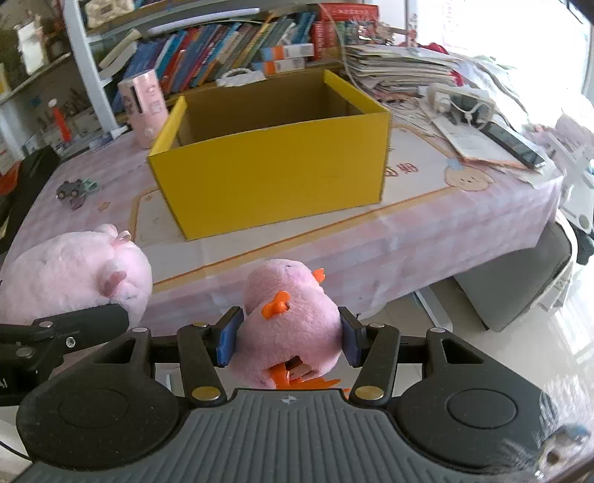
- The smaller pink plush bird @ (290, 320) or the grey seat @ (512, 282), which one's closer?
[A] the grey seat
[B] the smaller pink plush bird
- [B] the smaller pink plush bird
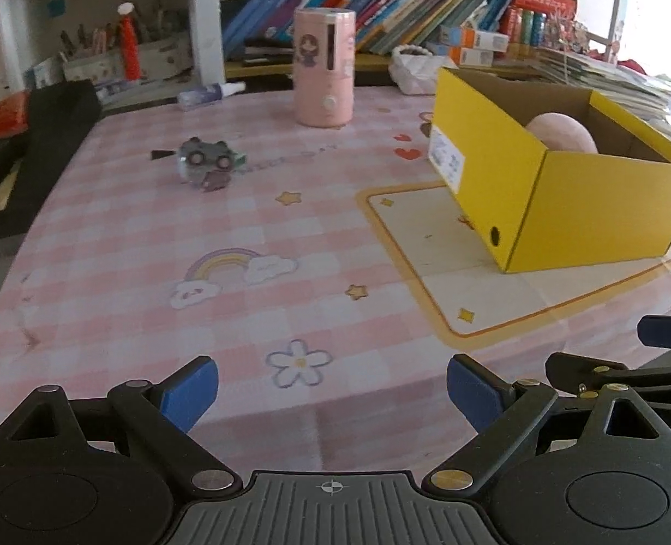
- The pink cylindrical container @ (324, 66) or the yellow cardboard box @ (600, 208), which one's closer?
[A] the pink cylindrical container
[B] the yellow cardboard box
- [B] the yellow cardboard box
